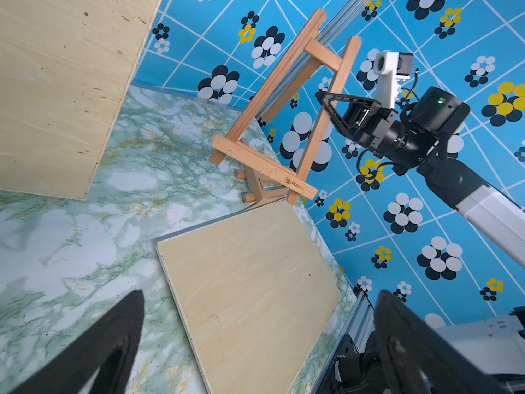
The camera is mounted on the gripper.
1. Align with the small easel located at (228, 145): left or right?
Left
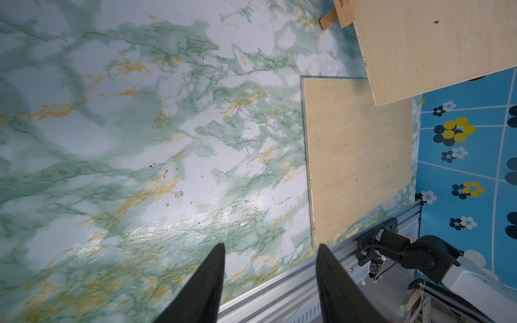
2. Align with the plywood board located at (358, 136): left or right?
Right
